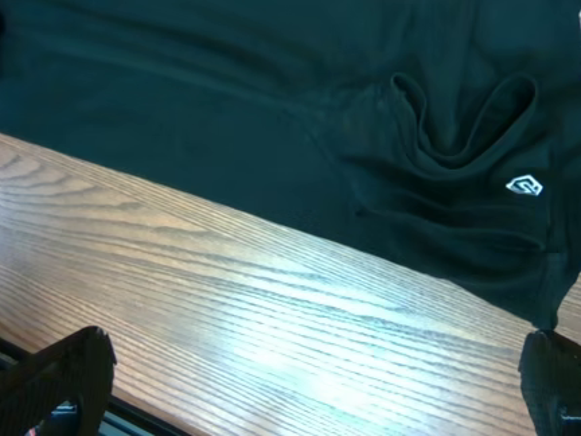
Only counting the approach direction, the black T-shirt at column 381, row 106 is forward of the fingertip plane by 0.248 metres.
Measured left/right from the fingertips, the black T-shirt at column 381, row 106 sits 0.046 metres to the right.
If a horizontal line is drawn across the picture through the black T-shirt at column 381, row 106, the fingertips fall below it.
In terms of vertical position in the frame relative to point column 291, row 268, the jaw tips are further down.
